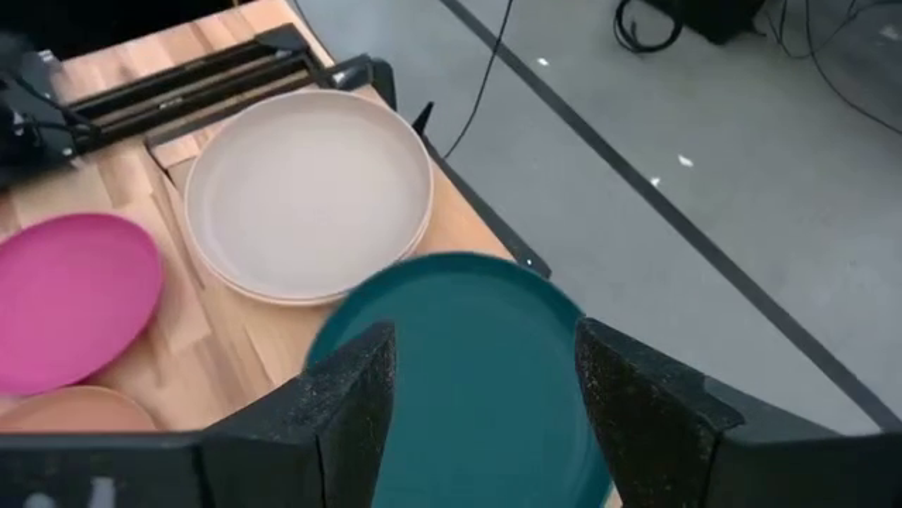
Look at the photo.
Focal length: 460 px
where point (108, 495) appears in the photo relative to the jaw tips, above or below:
Below.
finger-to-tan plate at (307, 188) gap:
31.8 centimeters.
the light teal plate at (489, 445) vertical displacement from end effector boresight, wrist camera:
Down by 15.5 centimeters.
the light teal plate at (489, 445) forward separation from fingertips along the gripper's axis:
12.9 centimeters.
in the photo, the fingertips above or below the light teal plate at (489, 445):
Above.
